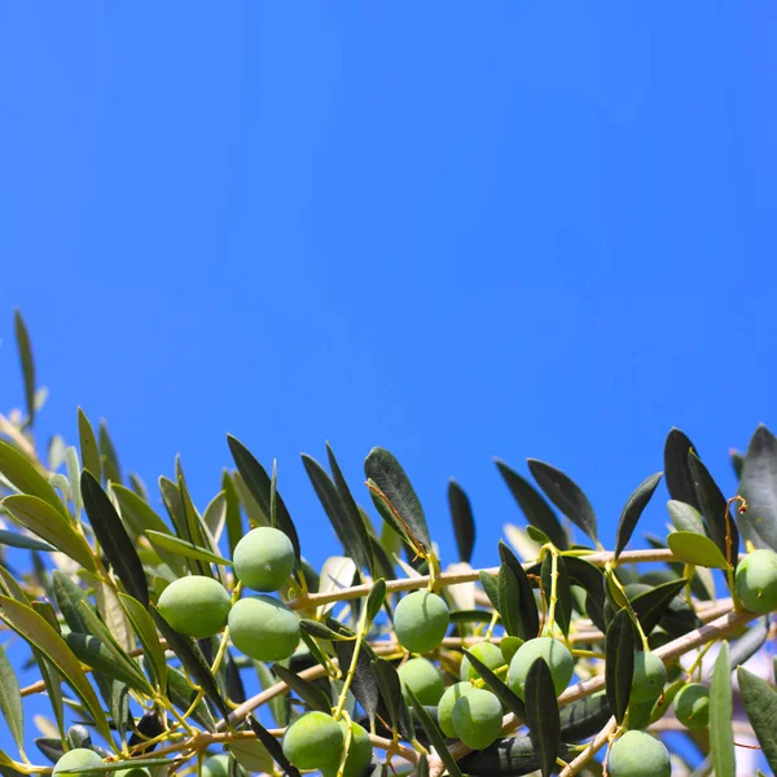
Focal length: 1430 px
distance from camera to the green leaf at (114, 539) = 476mm
the unripe olive at (196, 606) → the green leaf at (114, 539) length = 43mm
depth at the unripe olive at (196, 606) = 452mm
3D distance between the spot at pixel (719, 554) and the spot at pixel (282, 633) = 151mm
the spot at pixel (282, 633) depth from viewpoint = 444mm
the spot at pixel (39, 512) depth value = 468mm
